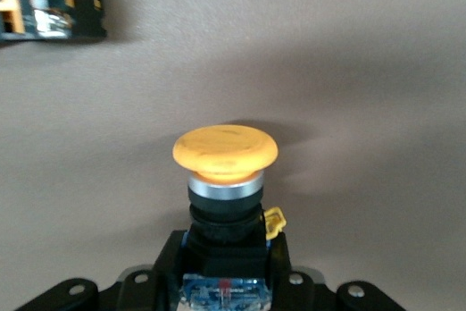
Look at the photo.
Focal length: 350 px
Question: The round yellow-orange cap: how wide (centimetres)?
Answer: 3.7 centimeters

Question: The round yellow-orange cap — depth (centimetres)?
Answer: 11.7 centimeters

